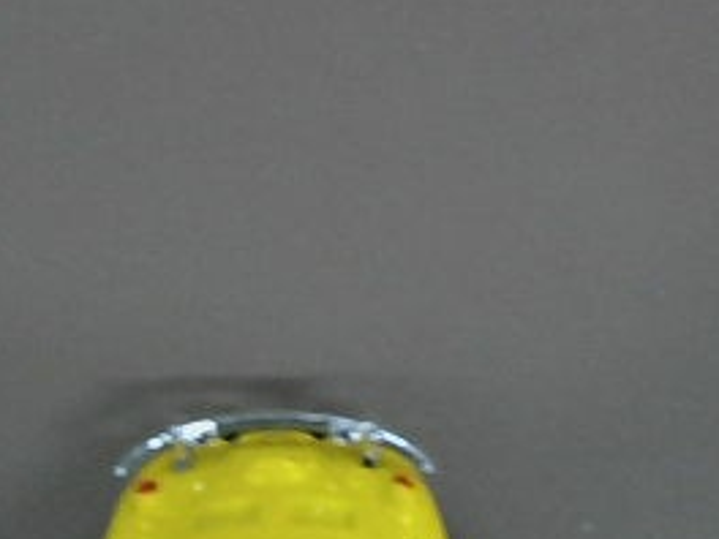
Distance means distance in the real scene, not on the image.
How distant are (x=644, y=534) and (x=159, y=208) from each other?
0.086m

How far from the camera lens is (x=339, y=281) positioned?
0.186 metres

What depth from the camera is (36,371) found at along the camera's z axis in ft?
0.604

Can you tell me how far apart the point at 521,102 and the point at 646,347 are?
4.1 cm

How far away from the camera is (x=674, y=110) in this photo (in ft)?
0.625

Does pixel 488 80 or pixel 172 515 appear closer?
pixel 172 515

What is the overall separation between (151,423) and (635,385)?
0.235 feet

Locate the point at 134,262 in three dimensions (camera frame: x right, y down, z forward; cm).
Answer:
(-3.3, -0.1, 18.7)

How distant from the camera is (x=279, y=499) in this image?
0.510 ft

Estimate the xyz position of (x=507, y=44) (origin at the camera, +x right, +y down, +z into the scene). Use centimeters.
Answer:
(2.2, -3.3, 19.2)

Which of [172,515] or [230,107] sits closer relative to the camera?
[172,515]

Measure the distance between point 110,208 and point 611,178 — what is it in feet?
0.245

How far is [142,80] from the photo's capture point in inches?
7.50

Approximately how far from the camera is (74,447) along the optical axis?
0.183 m

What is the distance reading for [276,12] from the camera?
0.631 feet

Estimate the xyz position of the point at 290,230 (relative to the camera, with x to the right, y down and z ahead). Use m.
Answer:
(-0.010, -0.006, 0.187)

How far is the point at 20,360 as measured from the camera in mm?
184

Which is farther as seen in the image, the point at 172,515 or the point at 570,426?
the point at 570,426

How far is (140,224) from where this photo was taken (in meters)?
0.187

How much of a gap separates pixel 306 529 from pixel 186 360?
0.042 metres

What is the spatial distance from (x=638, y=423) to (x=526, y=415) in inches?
0.65
